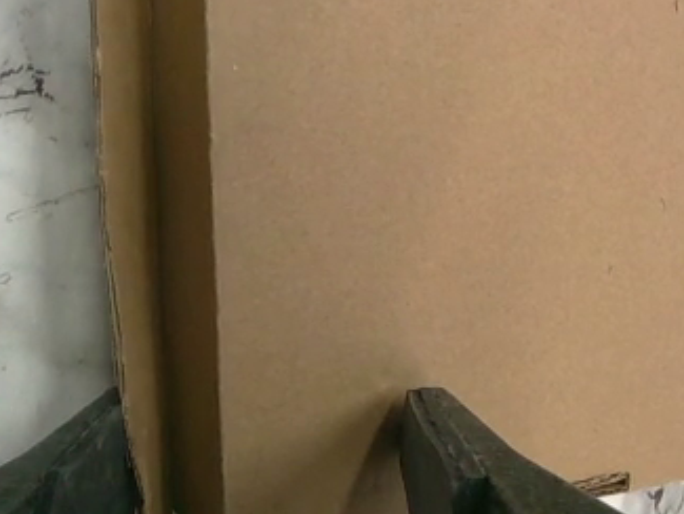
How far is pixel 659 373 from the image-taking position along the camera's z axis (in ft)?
0.582

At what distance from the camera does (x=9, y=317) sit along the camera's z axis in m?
0.148

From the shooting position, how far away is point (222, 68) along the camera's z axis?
0.433 feet

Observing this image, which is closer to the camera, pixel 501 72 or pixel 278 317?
pixel 278 317

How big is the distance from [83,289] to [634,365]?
0.113 m

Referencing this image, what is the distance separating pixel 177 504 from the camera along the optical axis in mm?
149

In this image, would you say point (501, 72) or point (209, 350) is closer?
point (209, 350)

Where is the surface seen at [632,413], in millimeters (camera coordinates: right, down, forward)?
(61, 33, 174)

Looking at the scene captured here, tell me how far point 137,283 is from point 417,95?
2.34 inches

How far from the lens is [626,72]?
17.2cm

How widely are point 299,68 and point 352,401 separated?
0.057 metres

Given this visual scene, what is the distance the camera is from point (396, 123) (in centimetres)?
14.7

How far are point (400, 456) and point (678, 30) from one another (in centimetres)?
10.7

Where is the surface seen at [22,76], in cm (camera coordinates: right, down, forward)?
(-5.8, -3.3, 14.9)

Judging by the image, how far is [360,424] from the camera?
0.473 ft

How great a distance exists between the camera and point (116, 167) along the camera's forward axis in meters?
0.142

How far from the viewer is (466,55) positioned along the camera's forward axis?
0.154m

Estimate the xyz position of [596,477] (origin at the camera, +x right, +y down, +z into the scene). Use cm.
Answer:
(5.2, 4.5, 17.0)
